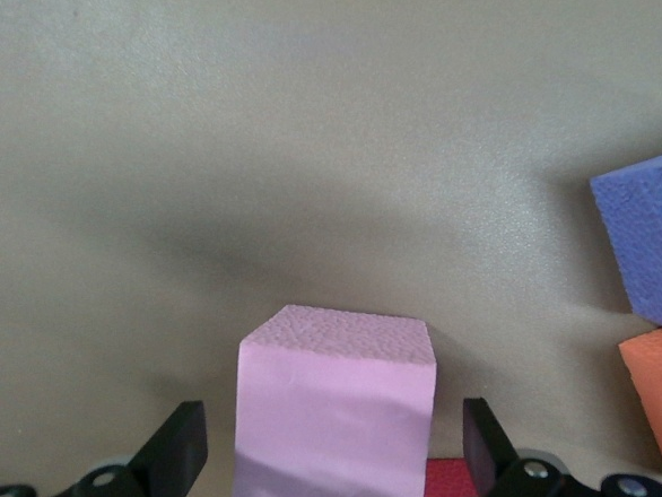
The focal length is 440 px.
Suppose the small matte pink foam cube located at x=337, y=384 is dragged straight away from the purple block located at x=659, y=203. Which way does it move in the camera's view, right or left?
left

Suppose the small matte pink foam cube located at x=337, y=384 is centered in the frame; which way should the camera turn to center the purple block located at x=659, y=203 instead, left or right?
right

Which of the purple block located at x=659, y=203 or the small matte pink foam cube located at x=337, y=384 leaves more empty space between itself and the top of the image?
the small matte pink foam cube

